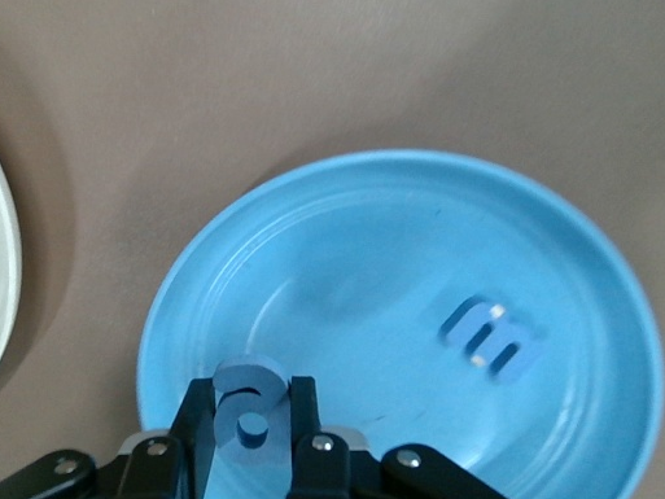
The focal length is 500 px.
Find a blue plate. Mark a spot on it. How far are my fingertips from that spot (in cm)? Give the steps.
Where the fingertips would meet: at (250, 405), depth ≈ 16.4 cm
Blue plate: at (337, 271), depth ≈ 20.6 cm
Ahead = object depth - fingertip depth = 20.6 - 16.4 = 4.2 cm
Right of the fingertips ≈ 3.3 cm
Down from the fingertips ≈ -4.0 cm
Straight-line distance = sqrt(ahead^2 + right^2 + down^2) = sqrt(4.2^2 + 3.3^2 + (-4.0)^2) = 6.7 cm
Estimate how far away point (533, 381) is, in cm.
20.8
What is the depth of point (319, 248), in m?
0.204
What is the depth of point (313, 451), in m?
0.114
